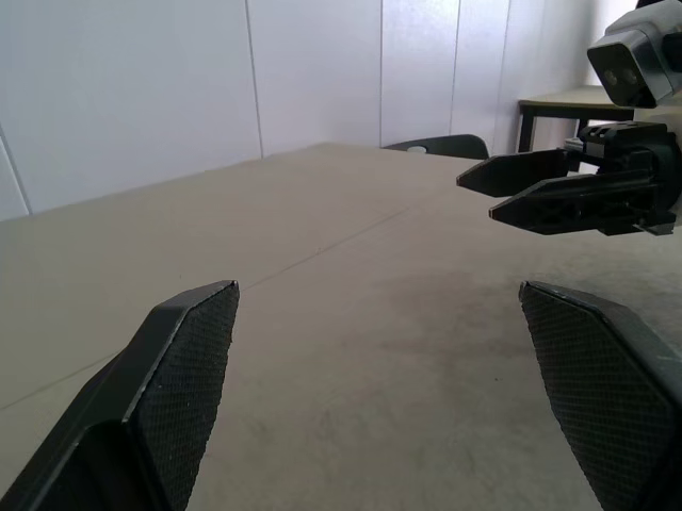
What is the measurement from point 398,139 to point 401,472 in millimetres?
892

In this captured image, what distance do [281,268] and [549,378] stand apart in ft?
0.914

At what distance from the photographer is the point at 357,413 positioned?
0.695ft

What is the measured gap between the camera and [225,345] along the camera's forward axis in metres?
0.095

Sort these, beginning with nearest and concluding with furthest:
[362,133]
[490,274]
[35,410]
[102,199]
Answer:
1. [35,410]
2. [490,274]
3. [102,199]
4. [362,133]

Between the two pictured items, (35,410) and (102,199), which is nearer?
(35,410)

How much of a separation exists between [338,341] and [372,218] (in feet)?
0.700

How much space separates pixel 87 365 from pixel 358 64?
772mm

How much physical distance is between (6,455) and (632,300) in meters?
0.385

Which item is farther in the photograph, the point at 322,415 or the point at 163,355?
the point at 322,415

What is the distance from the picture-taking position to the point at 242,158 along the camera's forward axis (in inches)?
28.40

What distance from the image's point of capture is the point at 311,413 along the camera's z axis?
0.213m

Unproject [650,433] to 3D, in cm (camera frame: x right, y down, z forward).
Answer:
(4.5, 2.6, 6.1)

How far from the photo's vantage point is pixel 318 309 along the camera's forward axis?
0.296 metres

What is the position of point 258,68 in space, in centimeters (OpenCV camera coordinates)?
(-14.1, -32.0, 69.4)

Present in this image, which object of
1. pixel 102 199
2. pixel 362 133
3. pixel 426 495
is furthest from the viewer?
pixel 362 133

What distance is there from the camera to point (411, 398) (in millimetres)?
220

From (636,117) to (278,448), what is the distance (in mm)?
254

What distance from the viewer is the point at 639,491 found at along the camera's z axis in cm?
6.3

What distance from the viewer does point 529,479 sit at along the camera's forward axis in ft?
0.579

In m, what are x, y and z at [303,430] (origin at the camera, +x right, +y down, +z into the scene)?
(-0.019, 0.084, 0.203)

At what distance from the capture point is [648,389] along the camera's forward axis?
0.062 meters

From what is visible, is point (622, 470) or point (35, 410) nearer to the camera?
point (622, 470)
